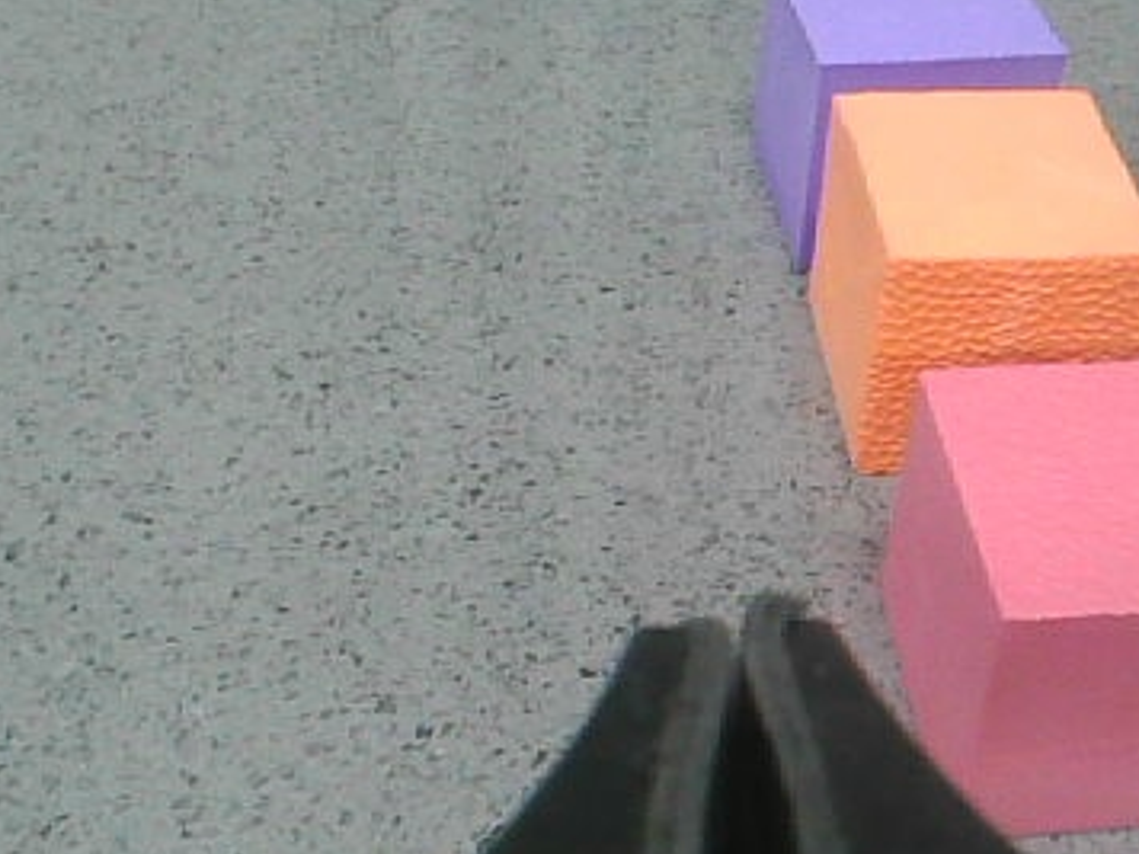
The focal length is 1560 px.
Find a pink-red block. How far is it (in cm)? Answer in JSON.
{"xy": [1124, 590], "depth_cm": 24.2}
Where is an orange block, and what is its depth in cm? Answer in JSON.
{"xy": [990, 231], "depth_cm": 31.3}
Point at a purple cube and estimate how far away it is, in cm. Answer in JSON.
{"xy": [897, 14], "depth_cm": 38.3}
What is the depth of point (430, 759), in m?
0.281
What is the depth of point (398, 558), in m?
0.317
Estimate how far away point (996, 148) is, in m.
0.337
